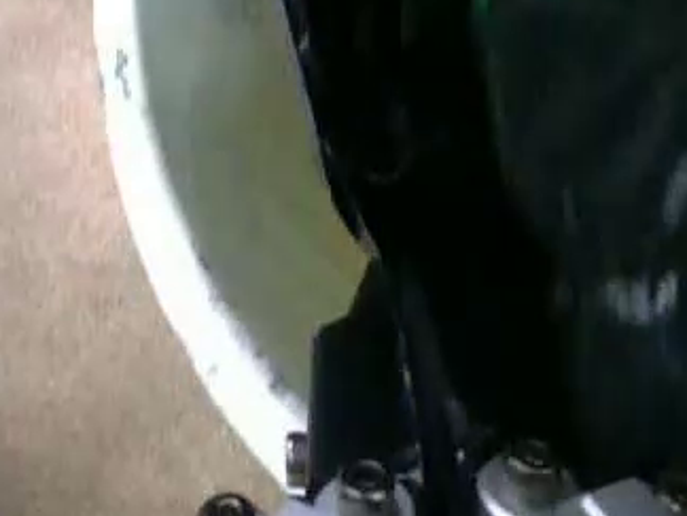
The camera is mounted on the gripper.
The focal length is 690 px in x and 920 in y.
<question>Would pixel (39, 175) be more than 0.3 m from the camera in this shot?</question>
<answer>yes</answer>
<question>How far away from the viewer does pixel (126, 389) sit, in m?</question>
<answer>0.484</answer>
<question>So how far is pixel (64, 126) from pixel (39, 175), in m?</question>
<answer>0.039</answer>
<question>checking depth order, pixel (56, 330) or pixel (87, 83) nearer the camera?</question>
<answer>pixel (56, 330)</answer>
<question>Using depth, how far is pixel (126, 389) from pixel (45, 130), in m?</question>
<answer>0.186</answer>
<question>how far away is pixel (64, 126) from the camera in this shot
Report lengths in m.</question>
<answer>0.559</answer>
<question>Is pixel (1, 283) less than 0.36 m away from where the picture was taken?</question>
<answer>no</answer>
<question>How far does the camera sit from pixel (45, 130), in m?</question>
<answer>0.555</answer>
